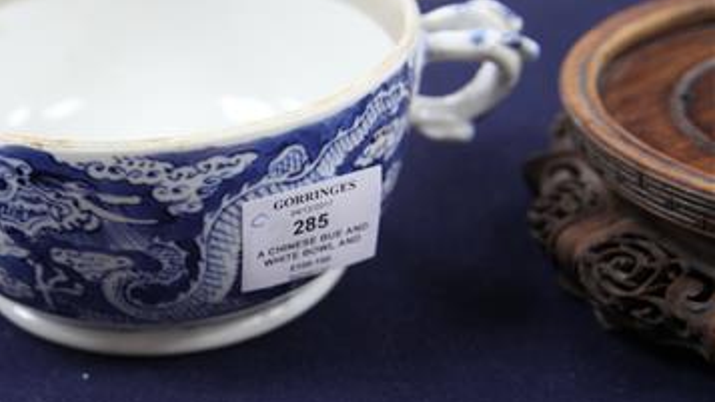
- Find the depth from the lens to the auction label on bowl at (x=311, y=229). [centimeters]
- 56.3 centimeters
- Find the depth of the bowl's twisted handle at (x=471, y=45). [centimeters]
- 59.1 centimeters
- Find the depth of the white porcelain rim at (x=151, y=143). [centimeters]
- 52.5 centimeters
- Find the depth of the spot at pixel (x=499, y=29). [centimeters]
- 60.8 centimeters
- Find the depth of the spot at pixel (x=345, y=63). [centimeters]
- 65.4 centimeters
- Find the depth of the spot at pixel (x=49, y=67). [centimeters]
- 69.9 centimeters
